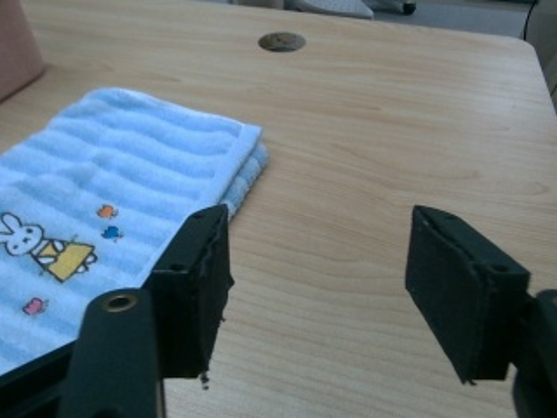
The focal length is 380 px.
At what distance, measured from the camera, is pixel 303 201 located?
233mm

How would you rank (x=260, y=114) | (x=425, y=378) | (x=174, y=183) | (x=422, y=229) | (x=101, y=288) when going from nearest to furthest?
1. (x=422, y=229)
2. (x=425, y=378)
3. (x=101, y=288)
4. (x=174, y=183)
5. (x=260, y=114)

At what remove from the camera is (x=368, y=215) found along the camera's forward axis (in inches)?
8.83

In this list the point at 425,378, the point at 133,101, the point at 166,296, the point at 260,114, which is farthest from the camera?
the point at 260,114

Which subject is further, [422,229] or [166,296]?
[422,229]

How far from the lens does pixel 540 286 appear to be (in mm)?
189

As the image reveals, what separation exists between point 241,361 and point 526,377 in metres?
0.124

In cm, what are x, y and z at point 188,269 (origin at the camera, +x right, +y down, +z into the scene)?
(-1.6, 1.1, 7.0)

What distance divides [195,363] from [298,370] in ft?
0.336

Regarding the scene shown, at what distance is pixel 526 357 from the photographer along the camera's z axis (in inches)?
2.60

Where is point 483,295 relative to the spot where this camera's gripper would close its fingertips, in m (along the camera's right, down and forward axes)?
(0.026, 0.009, -0.045)

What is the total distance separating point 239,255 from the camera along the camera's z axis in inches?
8.10

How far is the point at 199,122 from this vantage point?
257mm

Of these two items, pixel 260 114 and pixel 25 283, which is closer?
pixel 25 283

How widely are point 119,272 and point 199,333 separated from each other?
0.430ft

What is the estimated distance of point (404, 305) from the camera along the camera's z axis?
18.4cm

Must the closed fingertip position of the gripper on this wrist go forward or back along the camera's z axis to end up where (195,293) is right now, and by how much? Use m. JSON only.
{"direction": "back", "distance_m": 0.042}

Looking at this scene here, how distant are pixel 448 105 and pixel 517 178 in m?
0.091

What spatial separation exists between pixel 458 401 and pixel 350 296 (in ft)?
0.205

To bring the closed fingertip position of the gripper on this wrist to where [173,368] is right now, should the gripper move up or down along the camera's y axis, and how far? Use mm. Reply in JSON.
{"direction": "down", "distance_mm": 25}

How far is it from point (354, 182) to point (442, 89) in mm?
148

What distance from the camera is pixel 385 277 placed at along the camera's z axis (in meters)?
0.194

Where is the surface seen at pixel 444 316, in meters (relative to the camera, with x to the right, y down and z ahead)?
(0.036, 0.023, 0.082)

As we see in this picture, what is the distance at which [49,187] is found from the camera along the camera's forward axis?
215 mm

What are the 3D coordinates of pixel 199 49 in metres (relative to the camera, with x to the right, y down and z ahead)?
(-0.079, -0.160, 0.380)

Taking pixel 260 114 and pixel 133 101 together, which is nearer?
pixel 133 101

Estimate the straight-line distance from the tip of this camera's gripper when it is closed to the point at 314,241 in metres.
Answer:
0.100
